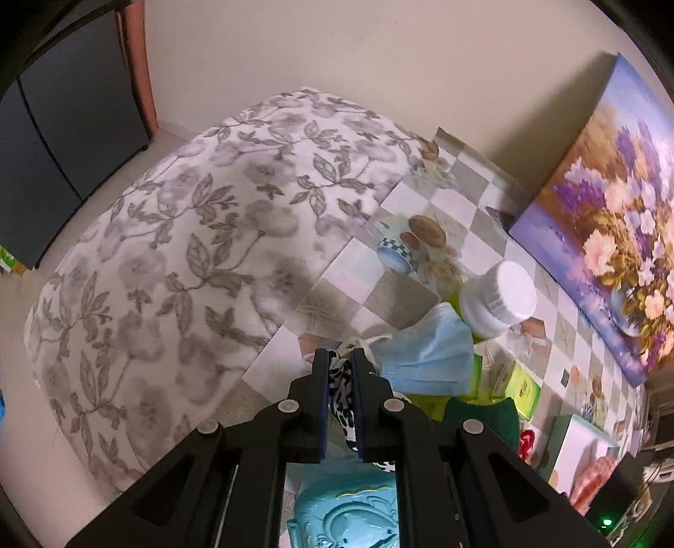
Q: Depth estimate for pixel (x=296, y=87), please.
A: 0.417 m
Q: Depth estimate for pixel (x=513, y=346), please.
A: 0.261 m
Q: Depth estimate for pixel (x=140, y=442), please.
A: 0.163 m
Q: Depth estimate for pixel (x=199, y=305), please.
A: 0.227 m
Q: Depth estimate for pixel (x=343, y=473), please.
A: 0.131 m
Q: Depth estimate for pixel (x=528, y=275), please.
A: 0.173 m
